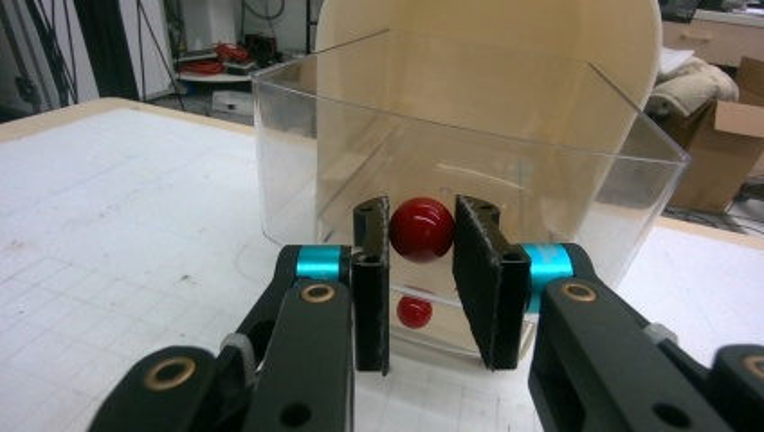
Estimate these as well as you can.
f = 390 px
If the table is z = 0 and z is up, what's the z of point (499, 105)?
0.118 m
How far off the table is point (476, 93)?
0.123 m
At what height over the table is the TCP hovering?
0.127 m
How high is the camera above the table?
0.191 m
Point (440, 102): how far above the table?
0.113 m
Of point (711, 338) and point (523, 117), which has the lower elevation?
point (711, 338)
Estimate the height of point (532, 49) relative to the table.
0.158 m
